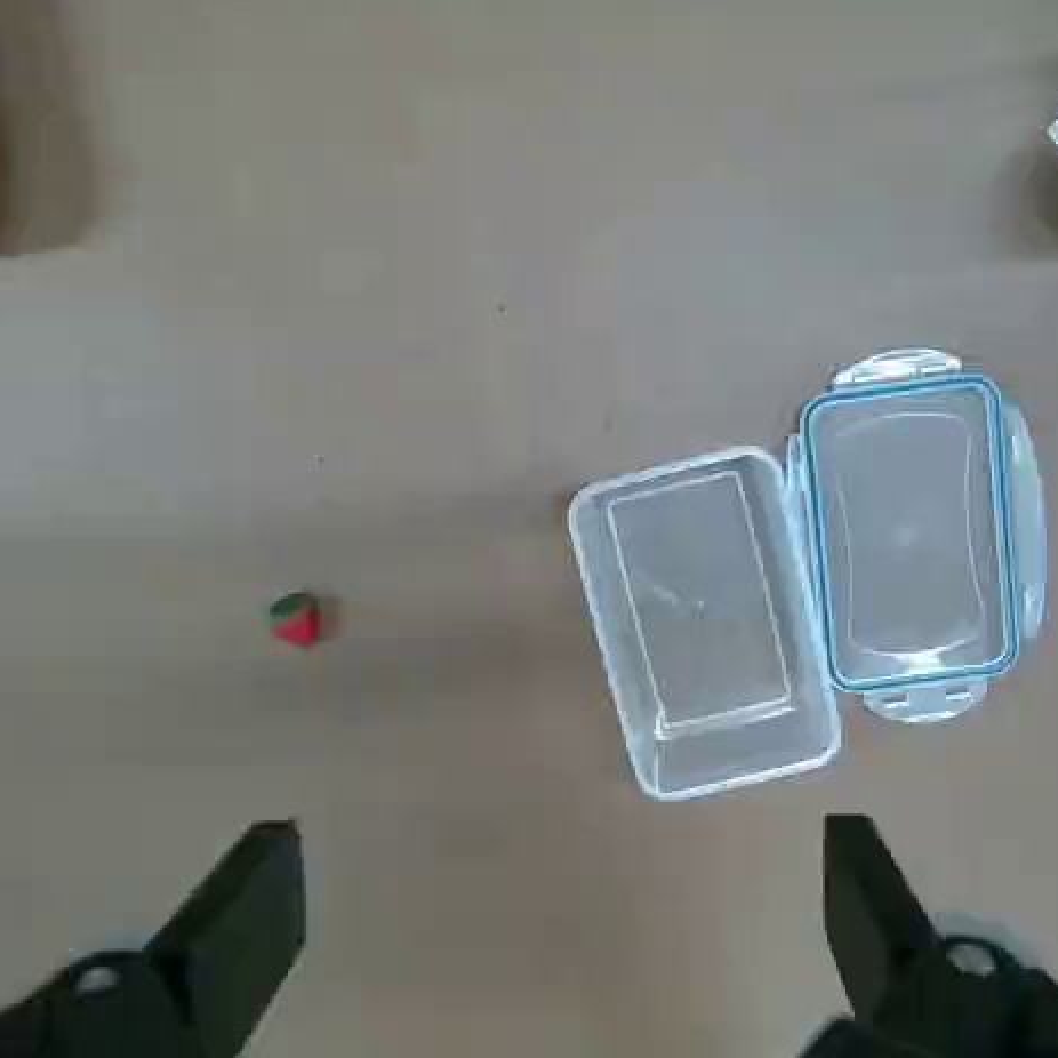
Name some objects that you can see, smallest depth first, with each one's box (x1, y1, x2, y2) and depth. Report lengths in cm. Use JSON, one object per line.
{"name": "clear lid with blue seal", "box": [791, 350, 1044, 722], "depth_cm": 57.3}
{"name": "clear plastic container", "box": [569, 350, 1047, 800], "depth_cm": 58.0}

